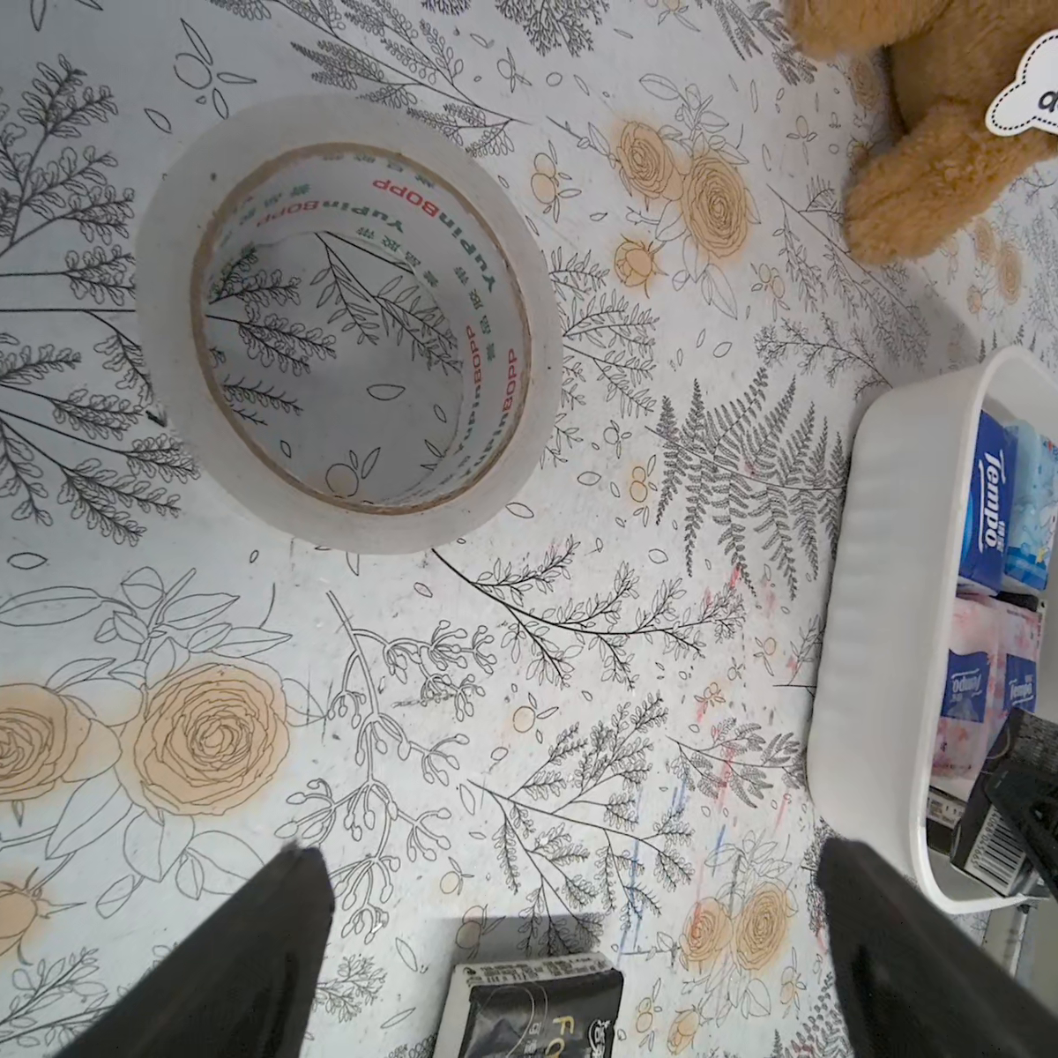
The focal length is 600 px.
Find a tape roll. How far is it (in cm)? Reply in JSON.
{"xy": [349, 310], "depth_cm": 17.9}
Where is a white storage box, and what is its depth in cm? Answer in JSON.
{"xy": [913, 450], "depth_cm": 27.9}
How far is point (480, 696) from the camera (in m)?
0.206
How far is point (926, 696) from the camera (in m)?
0.245
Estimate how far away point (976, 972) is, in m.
0.062
